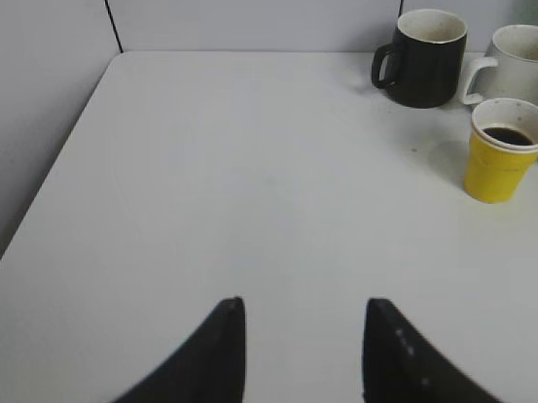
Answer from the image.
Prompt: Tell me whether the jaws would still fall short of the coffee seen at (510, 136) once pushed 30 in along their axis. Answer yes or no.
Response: No.

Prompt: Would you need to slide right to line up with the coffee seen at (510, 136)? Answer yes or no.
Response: Yes.

